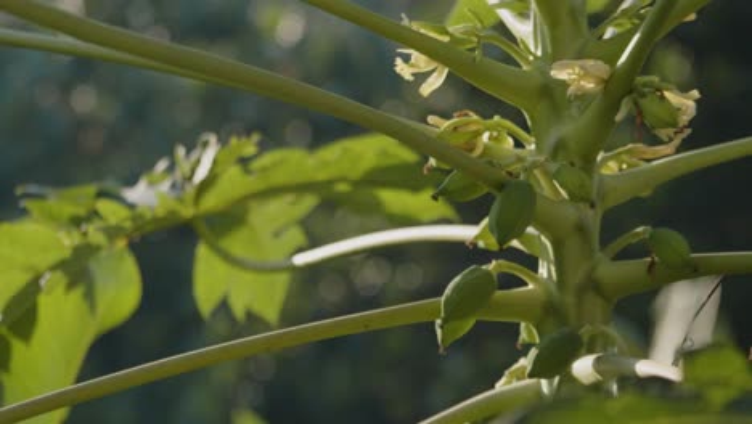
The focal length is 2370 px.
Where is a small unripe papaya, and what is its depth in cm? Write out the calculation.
Pixel: (511, 211)
Endpoints: (498, 244), (526, 182)
Size in pixels = √((526 − 498)² + (244 − 182)²) = 68 px
Physical size ≈ 4.7 cm
Distance = focal length × physical size ÷ size in pixels = 2370 × 4.7 ÷ 68 = 163.8 cm
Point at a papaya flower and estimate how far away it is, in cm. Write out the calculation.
Pixel: (421, 63)
Endpoints: (405, 16), (429, 93)
Size in pixels = √((429 − 405)² + (93 − 16)²) = 81 px
Physical size ≈ 6.1 cm
Distance = focal length × physical size ÷ size in pixels = 2370 × 6.1 ÷ 81 = 178.5 cm
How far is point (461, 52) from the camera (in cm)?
169.8
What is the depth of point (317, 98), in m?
1.591
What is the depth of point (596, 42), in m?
1.748
